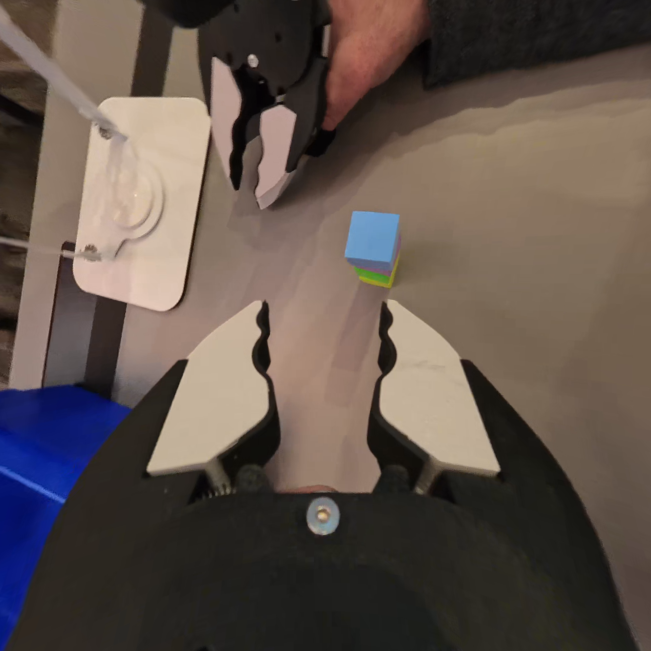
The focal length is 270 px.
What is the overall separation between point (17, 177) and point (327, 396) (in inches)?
84.88

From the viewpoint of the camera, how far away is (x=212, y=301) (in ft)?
0.95

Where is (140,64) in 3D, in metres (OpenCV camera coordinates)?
(-0.208, -0.293, 0.306)

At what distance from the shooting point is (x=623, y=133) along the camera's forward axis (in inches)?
7.65

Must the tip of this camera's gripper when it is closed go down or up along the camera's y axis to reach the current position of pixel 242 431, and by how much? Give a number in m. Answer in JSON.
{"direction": "down", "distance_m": 0.037}

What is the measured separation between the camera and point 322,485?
25.9cm

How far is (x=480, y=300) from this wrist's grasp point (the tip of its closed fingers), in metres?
0.15

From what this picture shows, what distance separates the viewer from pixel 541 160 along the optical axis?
20.8 cm

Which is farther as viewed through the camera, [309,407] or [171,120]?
[171,120]

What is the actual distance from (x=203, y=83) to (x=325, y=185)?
0.375ft

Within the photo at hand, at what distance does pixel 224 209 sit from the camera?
0.28 meters

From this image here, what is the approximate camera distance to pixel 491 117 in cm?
21.6

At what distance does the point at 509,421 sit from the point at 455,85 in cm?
27.3

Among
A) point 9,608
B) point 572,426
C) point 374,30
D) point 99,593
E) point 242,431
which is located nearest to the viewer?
point 99,593

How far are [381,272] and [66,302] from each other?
15.86 inches

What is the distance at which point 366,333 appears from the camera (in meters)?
0.25

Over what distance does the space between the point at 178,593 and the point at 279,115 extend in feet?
0.78

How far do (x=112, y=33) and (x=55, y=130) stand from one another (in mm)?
134

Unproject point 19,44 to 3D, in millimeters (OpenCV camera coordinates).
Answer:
(-223, -205, 200)

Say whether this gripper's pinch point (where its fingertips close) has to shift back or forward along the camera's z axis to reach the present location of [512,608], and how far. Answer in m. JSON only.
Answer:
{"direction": "back", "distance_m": 0.103}

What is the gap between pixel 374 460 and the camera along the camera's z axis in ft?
0.81

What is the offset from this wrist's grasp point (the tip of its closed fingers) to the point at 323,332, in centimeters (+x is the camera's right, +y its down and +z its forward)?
(-0.1, 1.7, 11.5)

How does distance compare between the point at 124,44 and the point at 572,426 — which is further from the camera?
the point at 124,44

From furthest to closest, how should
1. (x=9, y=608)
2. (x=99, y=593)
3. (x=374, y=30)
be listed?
(x=9, y=608) → (x=374, y=30) → (x=99, y=593)

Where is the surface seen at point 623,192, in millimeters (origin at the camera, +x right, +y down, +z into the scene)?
(213, -95, 195)

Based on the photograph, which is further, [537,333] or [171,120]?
[171,120]

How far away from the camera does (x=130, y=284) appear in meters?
0.31
